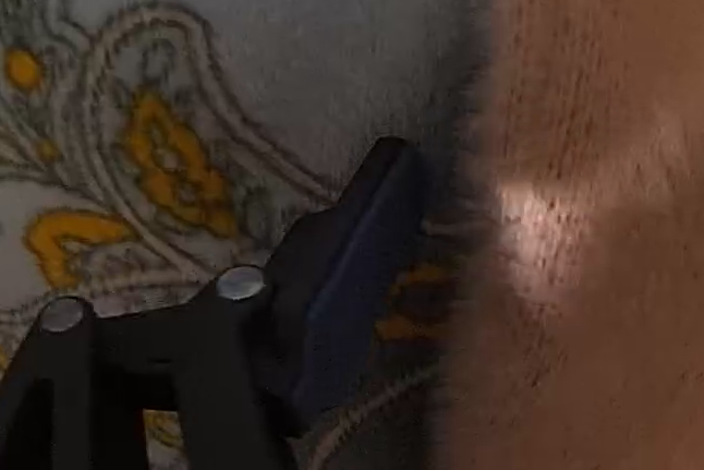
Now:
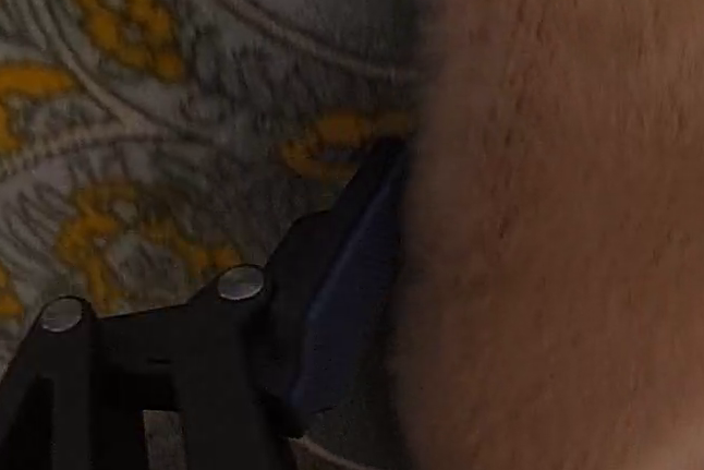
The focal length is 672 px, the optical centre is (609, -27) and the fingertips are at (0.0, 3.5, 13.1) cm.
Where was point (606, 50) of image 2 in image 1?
[628, 228]
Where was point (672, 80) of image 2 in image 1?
[687, 241]
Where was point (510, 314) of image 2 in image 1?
[540, 449]
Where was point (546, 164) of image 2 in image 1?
[575, 324]
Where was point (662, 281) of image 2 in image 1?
[673, 408]
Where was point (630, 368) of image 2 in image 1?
out of view
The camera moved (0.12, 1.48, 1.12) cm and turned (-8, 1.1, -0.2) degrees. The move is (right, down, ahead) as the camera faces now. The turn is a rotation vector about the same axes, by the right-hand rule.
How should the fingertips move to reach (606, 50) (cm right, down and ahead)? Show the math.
Same point in image 1: (628, 228)
Lens distortion: too large to triangulate
Depth ~ 11.5 cm
Right of the camera = (x - centre x) * depth / focal length = (606 - 609) * 11.5 / 672 = -0.1 cm
Down from the camera = (y - centre y) * depth / focal length = (50 - (-27)) * 11.5 / 672 = 1.3 cm
From the fingertips = (right, down, depth) - fingertips = (-0.1, 1.3, 11.5) - (0.0, 3.5, 13.1) = (-0.1, -2.2, -1.6) cm
Between the fingers? no
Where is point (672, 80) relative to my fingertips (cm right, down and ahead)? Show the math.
Same point in image 1: (687, 241)
Lens distortion: too large to triangulate
Depth ~ 12.2 cm
Right of the camera = (x - centre x) * depth / focal length = (672 - 609) * 12.2 / 672 = 1.1 cm
Down from the camera = (y - centre y) * depth / focal length = (80 - (-27)) * 12.2 / 672 = 1.9 cm
From the fingertips = (right, down, depth) - fingertips = (1.1, 1.9, 12.2) - (0.0, 3.5, 13.1) = (1.1, -1.6, -0.9) cm
Between the fingers? maybe
